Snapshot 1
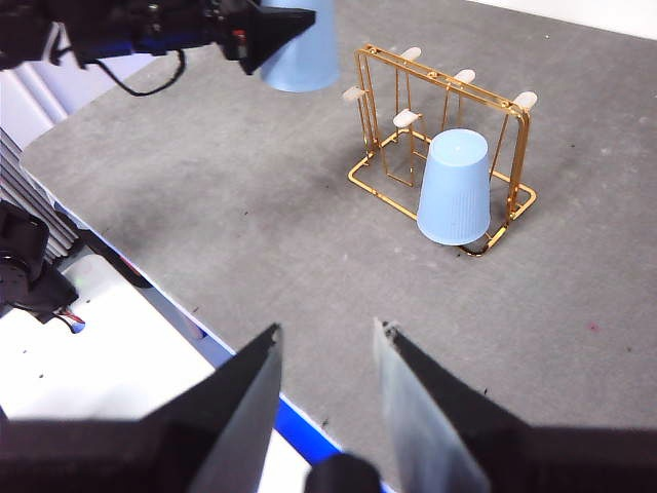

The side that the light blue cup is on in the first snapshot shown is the right.
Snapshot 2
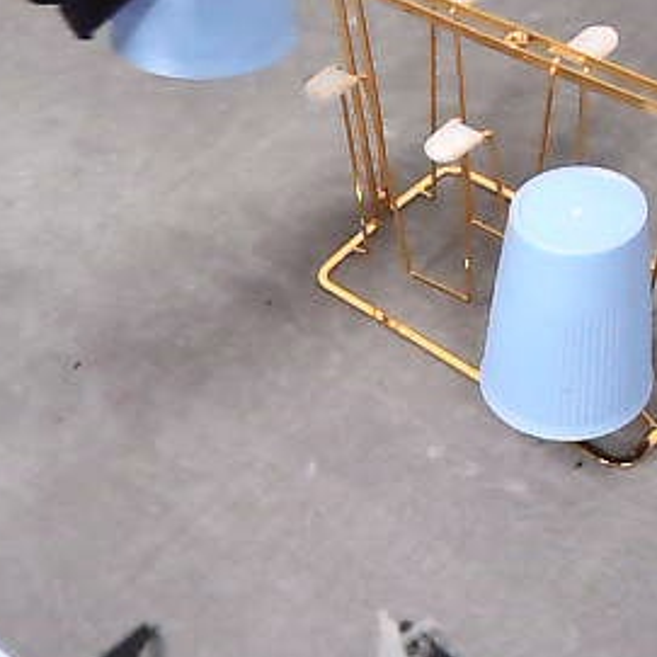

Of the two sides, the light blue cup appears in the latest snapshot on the right.
